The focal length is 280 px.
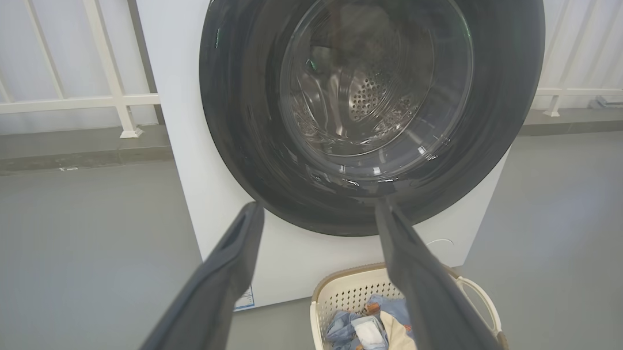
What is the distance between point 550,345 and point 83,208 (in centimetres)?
122.8

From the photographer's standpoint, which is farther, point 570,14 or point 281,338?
point 570,14

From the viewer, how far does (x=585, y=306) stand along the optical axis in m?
0.60

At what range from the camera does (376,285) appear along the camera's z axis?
56.4 cm

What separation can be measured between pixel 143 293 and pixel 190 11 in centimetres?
60.2

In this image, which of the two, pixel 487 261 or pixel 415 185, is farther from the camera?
pixel 487 261

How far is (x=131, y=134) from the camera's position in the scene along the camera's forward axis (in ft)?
3.57

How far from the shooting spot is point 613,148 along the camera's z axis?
1.28 meters

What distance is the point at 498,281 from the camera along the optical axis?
0.67 m

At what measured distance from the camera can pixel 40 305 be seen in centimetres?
61.9

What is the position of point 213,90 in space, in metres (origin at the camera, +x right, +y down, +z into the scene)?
(-0.113, -0.098, 0.331)

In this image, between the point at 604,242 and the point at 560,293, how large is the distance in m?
0.31

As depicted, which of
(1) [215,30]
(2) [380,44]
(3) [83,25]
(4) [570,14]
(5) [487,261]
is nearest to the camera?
(1) [215,30]

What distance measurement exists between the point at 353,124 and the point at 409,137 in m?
0.10

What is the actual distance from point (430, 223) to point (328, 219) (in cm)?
24.0

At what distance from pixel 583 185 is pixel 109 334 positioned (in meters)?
1.52

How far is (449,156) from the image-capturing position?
1.505 feet

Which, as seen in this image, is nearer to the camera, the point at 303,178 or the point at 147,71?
the point at 303,178

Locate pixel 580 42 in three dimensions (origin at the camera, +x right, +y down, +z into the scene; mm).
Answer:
(1283, -631, 1209)

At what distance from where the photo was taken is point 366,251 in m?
0.58

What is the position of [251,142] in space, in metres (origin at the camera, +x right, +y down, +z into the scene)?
(-0.078, -0.042, 0.380)

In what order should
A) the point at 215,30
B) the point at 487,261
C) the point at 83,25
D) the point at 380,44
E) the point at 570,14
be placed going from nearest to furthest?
the point at 215,30 → the point at 380,44 → the point at 487,261 → the point at 83,25 → the point at 570,14

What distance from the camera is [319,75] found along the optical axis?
0.42 m
